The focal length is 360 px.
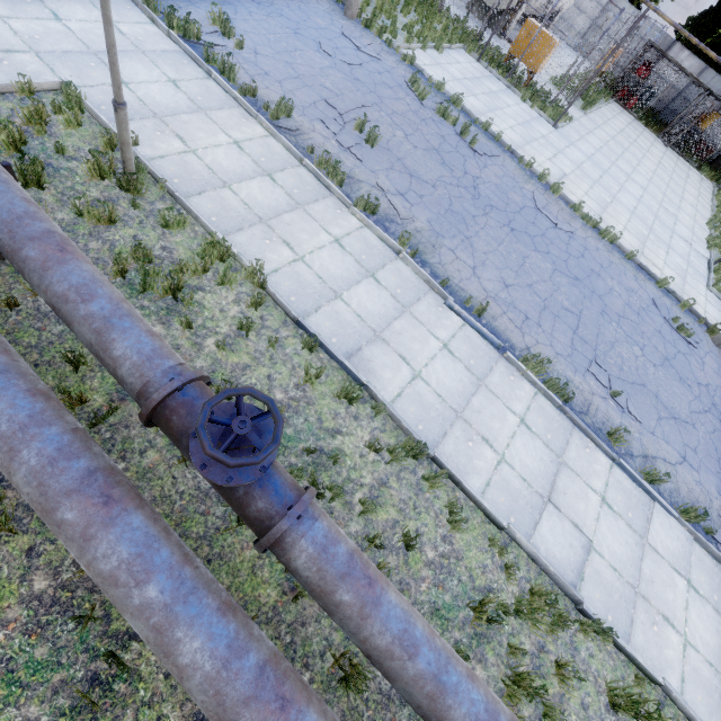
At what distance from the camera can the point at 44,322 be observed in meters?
4.43

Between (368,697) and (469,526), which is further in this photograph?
(469,526)

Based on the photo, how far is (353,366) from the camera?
19.0 ft

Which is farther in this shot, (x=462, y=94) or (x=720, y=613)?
(x=462, y=94)

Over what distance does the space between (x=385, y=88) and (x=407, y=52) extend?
311 cm

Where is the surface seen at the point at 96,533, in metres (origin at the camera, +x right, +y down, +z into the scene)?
(-1.96, 1.28, 2.68)

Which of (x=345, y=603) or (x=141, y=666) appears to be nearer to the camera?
(x=345, y=603)

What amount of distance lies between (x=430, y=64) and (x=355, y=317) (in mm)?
14033

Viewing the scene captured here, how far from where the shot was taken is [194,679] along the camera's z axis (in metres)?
2.55

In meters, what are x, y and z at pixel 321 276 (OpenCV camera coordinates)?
(-0.71, -1.53, 6.58)

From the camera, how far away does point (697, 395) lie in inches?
386

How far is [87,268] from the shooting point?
3.66 m

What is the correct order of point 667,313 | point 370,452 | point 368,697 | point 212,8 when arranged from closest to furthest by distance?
point 368,697
point 370,452
point 212,8
point 667,313

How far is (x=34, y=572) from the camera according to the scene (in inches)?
132

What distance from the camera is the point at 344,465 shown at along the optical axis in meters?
5.01

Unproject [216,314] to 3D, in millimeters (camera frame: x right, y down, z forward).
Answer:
(-2146, -682, 5387)

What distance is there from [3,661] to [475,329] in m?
7.65

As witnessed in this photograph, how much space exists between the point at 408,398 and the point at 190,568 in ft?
12.9

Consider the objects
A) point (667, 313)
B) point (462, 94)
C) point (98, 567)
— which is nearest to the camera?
point (98, 567)

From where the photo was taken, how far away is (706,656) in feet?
19.0

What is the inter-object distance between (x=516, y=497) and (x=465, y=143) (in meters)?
11.3

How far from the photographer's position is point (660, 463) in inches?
305

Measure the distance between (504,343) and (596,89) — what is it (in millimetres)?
26581
